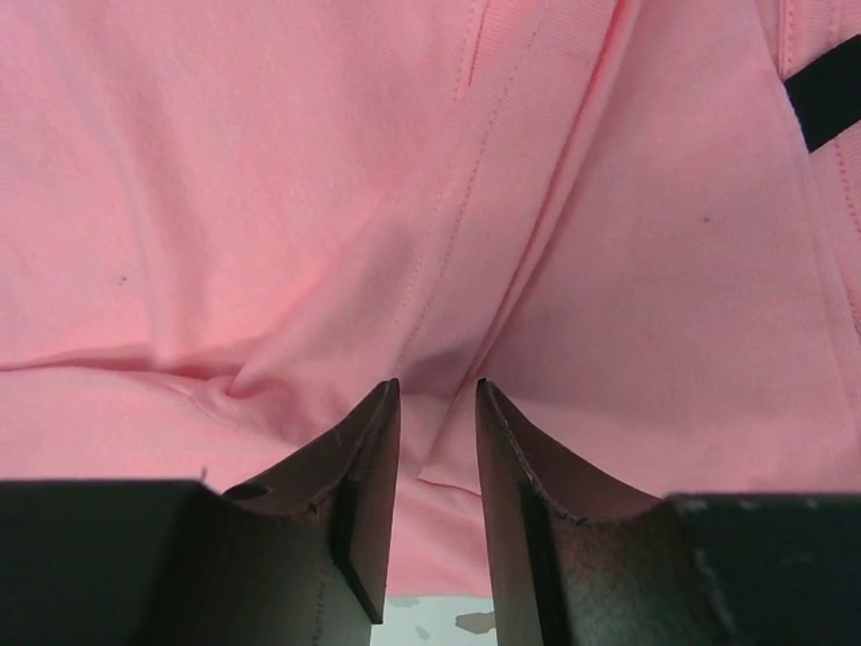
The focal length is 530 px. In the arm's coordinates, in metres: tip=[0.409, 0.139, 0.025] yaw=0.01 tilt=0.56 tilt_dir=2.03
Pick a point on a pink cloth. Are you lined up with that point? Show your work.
Pink cloth: at (276, 207)
Spot straight below the gripper: (443, 382)
Gap right in the picture ≈ -0.049 m
Gap up in the picture ≈ 0.049 m
Picture right, in the arm's axes = (cos(yaw), sin(yaw)) = (cos(0.01), sin(0.01)) = (1.000, 0.010)
Picture up, in the arm's axes = (-sin(yaw), cos(yaw)) = (-0.010, 1.000)
Move = gap right × picture right + gap up × picture up = -0.049 × (1.000, 0.010) + 0.049 × (-0.010, 1.000) = (-0.049, 0.049) m
Goal = tip + move = (0.409, 0.139) + (-0.049, 0.049) = (0.360, 0.188) m
Distance to move = √((-0.049)² + 0.049²) = 0.069 m
Lined up (within 0.02 m)? 0.069 ≥ 0.02, so no
